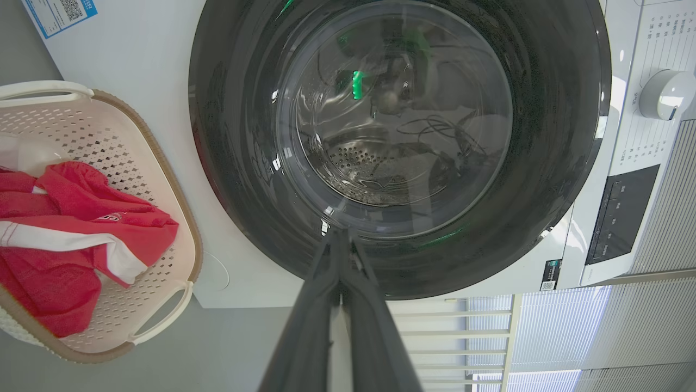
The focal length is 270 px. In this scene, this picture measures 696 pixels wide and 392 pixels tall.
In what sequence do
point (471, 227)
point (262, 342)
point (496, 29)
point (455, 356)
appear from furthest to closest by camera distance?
1. point (455, 356)
2. point (262, 342)
3. point (471, 227)
4. point (496, 29)

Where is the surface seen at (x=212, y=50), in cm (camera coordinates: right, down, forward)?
(-13.6, -14.2, 26.5)

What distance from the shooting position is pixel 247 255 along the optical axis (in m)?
0.44

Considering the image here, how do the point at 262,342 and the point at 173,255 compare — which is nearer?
the point at 173,255

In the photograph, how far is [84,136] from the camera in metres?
0.34

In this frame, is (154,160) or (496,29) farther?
(154,160)

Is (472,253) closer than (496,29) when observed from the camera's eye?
No

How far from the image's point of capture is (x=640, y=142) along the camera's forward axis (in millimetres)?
288

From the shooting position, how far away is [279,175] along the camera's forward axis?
0.34 m

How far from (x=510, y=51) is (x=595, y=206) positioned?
0.23m

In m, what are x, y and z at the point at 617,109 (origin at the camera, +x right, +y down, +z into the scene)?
(0.293, -0.088, 0.273)

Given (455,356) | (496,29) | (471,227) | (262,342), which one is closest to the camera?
(496,29)

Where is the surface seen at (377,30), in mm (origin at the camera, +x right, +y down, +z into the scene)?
(33, -173, 285)

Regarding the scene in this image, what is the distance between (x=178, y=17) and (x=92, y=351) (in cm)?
37.7

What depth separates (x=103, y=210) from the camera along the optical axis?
0.31 meters

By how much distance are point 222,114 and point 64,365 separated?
1.251ft

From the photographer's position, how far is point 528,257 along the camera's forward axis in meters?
0.37

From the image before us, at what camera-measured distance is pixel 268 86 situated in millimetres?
297

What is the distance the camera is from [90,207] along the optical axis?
0.30m

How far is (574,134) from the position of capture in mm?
263

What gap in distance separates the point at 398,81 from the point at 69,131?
423mm

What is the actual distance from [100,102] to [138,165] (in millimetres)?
95

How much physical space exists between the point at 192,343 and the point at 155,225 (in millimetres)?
310
